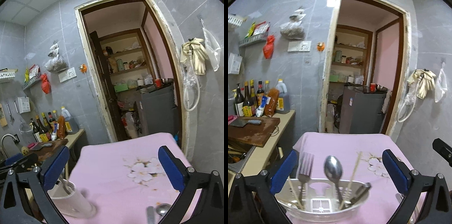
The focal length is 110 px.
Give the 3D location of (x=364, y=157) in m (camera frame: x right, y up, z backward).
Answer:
(0.105, -0.195, -0.421)

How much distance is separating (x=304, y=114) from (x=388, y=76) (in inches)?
48.94

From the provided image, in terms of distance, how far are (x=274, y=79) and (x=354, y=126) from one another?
108.0cm

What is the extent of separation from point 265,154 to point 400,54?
1.297m

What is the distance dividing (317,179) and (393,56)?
5.200 feet

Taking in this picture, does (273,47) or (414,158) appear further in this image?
(414,158)

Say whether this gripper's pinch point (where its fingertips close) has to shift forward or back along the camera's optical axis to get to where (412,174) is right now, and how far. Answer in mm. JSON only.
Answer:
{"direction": "back", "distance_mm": 71}

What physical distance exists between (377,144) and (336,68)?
1856 mm

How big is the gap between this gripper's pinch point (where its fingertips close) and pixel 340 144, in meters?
0.366

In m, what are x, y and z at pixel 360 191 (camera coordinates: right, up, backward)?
(0.041, -0.155, -0.163)

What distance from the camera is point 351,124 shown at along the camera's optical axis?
4.434ft

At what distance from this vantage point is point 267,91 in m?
0.683

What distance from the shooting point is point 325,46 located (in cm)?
67.5

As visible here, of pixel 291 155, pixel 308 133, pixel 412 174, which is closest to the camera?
pixel 412 174

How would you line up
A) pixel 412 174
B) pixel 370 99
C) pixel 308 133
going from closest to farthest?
pixel 412 174, pixel 308 133, pixel 370 99

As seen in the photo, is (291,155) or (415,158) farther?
(415,158)

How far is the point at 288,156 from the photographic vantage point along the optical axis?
0.086 meters

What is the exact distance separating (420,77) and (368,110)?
785 mm

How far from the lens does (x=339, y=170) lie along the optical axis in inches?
7.41

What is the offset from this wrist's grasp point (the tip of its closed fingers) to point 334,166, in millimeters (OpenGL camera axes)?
(-10, -63, -63)

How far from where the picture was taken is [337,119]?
1.928 metres

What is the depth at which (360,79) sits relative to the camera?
6.510 feet

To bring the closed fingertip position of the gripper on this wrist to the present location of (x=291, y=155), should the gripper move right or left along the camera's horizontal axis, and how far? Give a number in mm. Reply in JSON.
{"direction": "left", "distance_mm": 48}

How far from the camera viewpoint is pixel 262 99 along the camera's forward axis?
0.647m

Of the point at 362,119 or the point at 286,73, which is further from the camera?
the point at 362,119

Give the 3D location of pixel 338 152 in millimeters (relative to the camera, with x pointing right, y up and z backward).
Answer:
(-7, -172, -429)

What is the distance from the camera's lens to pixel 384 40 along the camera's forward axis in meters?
1.362
